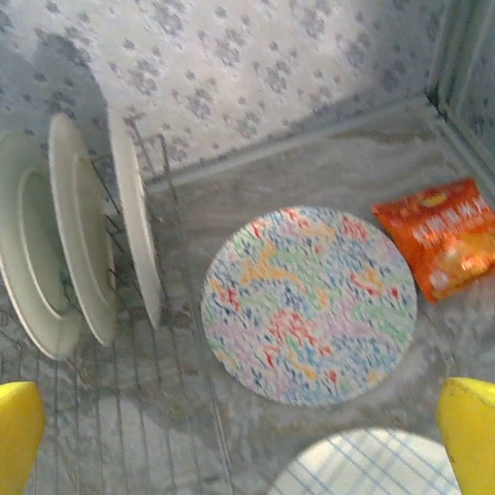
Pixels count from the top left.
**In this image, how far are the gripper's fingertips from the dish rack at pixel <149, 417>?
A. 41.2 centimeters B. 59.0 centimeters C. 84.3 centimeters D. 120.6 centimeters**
A

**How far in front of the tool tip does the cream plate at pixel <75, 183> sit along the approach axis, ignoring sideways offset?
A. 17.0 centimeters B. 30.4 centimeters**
B

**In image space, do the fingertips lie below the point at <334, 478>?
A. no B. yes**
A

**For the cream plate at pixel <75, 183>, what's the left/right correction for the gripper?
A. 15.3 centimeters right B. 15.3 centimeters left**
B

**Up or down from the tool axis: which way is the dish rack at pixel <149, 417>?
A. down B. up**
A

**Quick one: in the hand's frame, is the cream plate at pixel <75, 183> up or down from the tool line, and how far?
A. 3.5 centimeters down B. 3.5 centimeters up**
A

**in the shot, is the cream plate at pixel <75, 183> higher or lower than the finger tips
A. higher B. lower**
A

